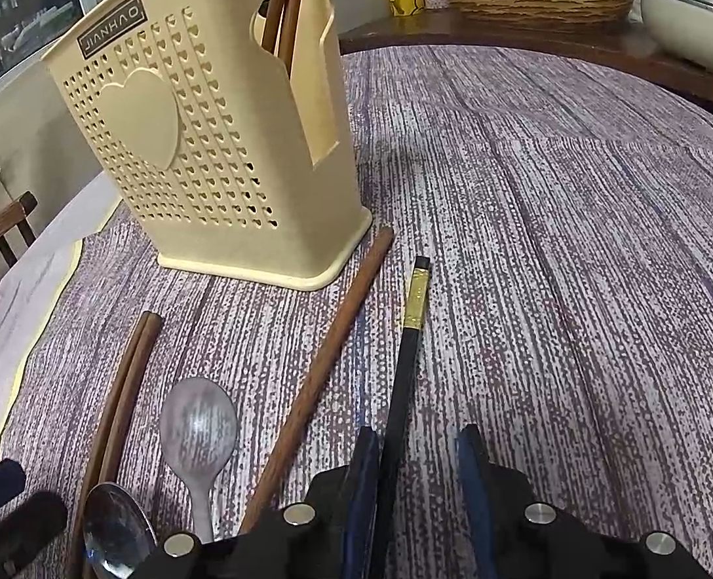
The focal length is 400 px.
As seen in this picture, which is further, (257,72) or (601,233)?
(601,233)

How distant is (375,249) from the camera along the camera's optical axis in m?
0.190

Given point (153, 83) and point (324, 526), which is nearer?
point (324, 526)

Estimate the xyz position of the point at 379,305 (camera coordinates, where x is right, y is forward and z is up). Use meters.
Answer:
(0.010, 0.170, -0.007)

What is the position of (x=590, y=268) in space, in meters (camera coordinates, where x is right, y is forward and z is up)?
(0.103, 0.158, 0.012)

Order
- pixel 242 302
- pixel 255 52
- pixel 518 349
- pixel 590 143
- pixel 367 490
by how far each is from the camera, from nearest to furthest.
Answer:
pixel 367 490
pixel 255 52
pixel 518 349
pixel 242 302
pixel 590 143

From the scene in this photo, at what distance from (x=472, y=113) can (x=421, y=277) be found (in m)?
0.184

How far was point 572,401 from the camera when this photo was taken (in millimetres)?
120

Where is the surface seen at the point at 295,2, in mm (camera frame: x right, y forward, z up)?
(-26, 116, 102)

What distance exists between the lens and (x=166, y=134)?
0.144 meters

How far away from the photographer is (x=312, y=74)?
0.479 feet

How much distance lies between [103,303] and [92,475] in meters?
0.124

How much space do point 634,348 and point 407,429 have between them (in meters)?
0.093

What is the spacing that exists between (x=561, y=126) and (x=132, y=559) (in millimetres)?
350

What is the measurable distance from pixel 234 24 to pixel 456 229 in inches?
5.41

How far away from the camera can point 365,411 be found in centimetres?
13.7

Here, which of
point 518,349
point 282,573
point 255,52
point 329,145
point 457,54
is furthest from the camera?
point 457,54

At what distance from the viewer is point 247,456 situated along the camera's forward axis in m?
0.134

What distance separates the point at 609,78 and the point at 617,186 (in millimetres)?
251

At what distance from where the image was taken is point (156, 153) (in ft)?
0.513

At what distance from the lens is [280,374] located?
155 mm

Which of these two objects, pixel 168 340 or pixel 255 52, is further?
pixel 168 340

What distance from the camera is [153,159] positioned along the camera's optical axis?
0.524 feet
